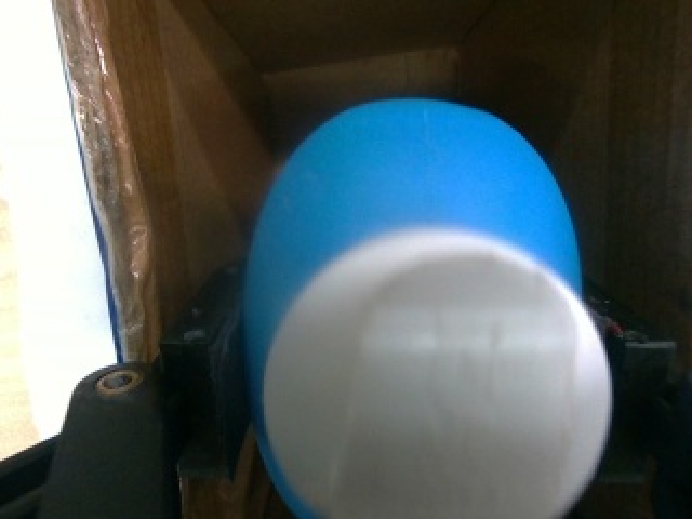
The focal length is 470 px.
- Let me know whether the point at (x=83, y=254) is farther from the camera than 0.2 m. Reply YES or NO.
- YES
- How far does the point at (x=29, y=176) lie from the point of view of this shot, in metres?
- About 0.238 m from the camera.
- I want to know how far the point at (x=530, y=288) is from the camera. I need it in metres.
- I'd say 0.061 m.
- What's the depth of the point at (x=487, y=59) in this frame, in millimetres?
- Maybe 173 mm.
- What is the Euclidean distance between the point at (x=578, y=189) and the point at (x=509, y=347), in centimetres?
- About 6.8 cm.
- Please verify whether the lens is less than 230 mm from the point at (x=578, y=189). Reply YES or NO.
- YES
